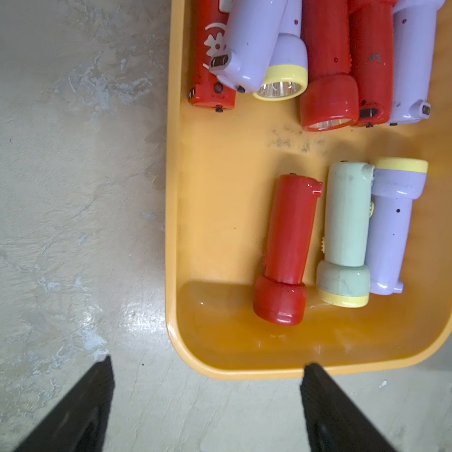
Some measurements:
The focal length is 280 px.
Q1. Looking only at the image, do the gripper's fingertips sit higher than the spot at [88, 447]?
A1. Yes

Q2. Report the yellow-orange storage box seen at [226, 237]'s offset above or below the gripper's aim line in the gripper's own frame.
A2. 4.5 cm down

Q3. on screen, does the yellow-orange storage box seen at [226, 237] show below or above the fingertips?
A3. Above

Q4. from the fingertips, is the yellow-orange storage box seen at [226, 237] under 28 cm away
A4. Yes

